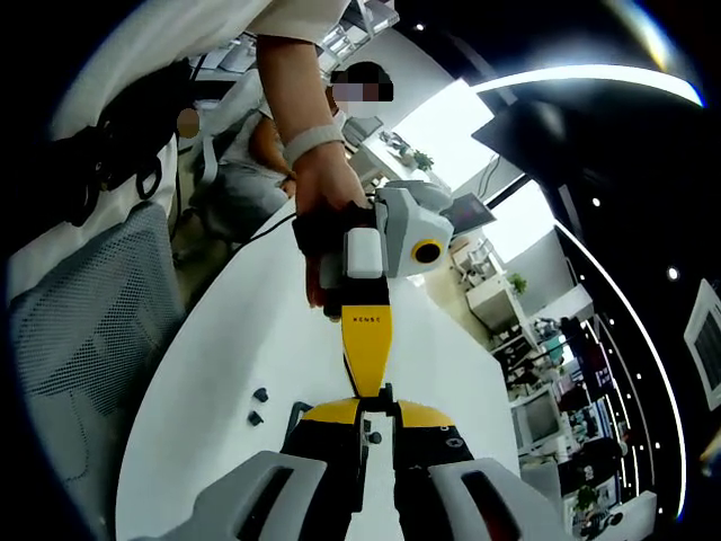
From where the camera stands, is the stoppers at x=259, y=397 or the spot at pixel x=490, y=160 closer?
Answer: The stoppers at x=259, y=397 is closer to the camera.
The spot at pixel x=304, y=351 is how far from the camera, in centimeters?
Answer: Close to 36.2 cm.
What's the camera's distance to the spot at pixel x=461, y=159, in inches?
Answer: Looks like 140.6 in.
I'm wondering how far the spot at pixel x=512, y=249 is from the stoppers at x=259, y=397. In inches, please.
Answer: 207.0 in
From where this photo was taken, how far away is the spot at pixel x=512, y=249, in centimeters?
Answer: Close to 440.7 cm.
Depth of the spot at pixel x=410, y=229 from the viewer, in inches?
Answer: Roughly 7.2 in.
